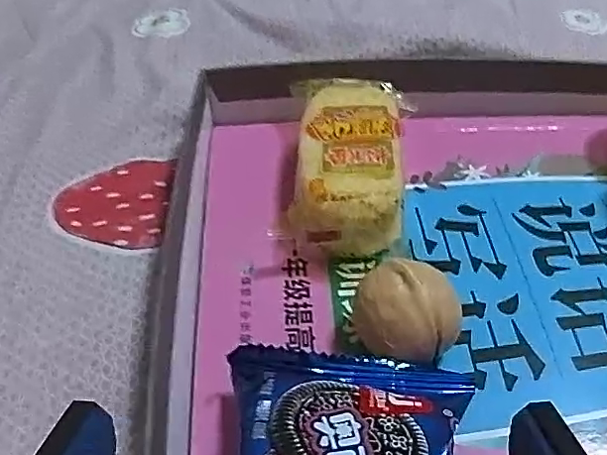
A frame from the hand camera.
Q1. Which vertical rule-of-thirds line is the walnut farther from: right or left?
A1. Left.

Q2. Suppose the image is mirrored top-to-bottom; is the walnut then positioned higher in it than the yellow wafer packet @ [347, 166]?
A2. Yes.

Q3. Would a gripper entering from the left border of the photo reach the walnut sooner than one entering from the right border?
A3. No.

